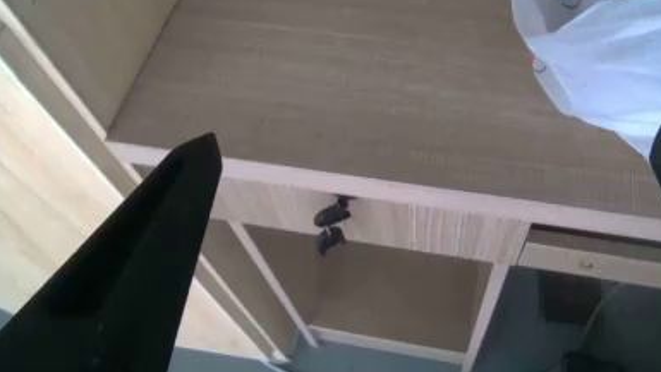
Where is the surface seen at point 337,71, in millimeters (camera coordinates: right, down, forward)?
(6, -88, 432)

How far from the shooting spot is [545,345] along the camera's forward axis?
980mm

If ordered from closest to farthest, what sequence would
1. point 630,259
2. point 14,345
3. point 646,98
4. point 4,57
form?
point 14,345, point 646,98, point 4,57, point 630,259

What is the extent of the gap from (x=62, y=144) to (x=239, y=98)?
4.97 inches

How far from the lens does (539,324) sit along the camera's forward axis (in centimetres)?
100.1

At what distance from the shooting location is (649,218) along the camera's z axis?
343 mm

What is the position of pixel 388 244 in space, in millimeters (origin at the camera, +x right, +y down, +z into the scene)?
(54, 54, 508)

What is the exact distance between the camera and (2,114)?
385 millimetres

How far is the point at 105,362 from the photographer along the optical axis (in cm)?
8.5

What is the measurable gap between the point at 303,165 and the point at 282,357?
2.200ft

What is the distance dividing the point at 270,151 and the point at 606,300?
855 mm

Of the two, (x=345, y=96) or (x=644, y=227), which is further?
(x=345, y=96)

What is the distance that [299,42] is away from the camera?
0.45 meters

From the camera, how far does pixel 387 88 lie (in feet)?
1.38

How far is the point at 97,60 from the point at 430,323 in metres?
0.69

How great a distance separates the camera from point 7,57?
0.34 metres

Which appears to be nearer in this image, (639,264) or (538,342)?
(639,264)

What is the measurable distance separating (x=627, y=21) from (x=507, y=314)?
32.80 inches

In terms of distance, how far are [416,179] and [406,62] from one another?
10.7 centimetres

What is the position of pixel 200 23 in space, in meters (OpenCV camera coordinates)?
(-0.108, -0.135, 0.474)

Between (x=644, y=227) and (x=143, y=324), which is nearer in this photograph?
(x=143, y=324)

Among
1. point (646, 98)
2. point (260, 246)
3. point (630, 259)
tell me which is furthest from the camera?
point (260, 246)

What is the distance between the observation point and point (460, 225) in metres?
0.45
